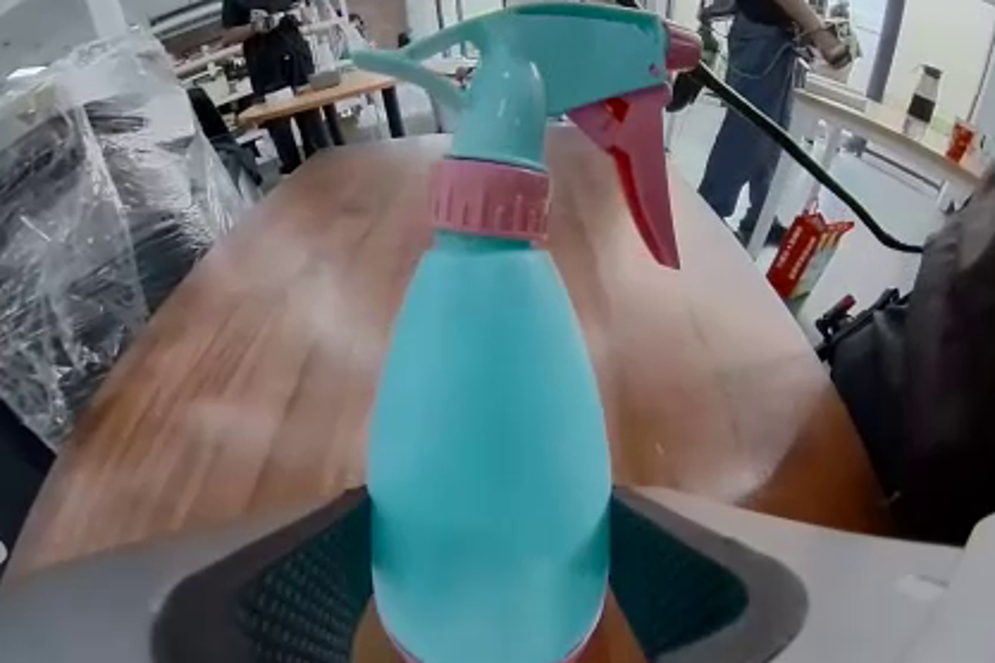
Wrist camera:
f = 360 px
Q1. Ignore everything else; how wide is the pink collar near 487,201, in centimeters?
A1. 1.5cm

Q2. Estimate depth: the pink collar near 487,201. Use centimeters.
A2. 7.2cm

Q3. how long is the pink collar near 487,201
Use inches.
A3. 1.0in

